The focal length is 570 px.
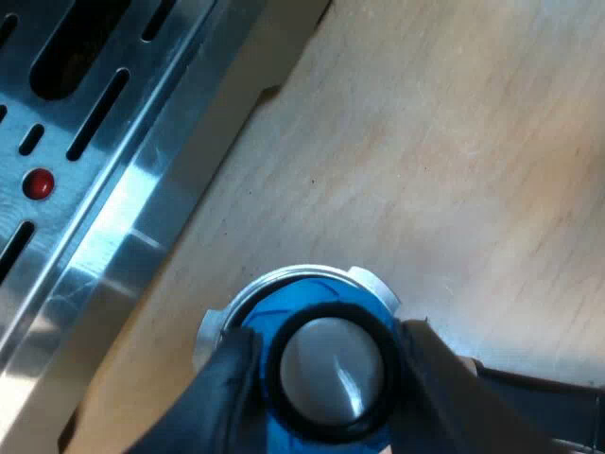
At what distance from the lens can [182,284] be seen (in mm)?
241

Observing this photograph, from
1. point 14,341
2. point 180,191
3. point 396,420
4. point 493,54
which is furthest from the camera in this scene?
point 493,54

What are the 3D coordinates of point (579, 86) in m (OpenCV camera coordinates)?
(0.117, -0.067, 0.251)

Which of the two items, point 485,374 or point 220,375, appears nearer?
point 220,375

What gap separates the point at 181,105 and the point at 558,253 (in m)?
0.160

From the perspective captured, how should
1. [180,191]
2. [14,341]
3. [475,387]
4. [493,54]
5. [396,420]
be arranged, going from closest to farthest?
[475,387] < [396,420] < [14,341] < [180,191] < [493,54]

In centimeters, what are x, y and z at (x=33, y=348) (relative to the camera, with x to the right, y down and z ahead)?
(-8.8, 3.4, 18.5)

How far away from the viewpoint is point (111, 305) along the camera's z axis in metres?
0.202

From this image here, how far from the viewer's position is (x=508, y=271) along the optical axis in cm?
23.7

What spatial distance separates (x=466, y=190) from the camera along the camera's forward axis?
0.244 metres

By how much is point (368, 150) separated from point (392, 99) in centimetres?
2.6

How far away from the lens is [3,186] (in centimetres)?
19.3

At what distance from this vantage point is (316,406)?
9.5 centimetres

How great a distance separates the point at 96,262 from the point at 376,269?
0.361 feet

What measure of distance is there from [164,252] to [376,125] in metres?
0.107

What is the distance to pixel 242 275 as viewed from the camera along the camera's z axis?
24.1cm

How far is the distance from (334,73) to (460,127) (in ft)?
0.200

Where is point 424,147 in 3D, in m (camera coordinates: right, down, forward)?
(0.050, -0.041, 0.249)

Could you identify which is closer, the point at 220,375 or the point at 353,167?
the point at 220,375

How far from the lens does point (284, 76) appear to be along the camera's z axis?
25.8 cm

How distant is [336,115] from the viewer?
0.254 metres

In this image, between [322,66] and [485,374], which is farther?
[322,66]

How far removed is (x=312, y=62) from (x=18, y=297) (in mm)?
155
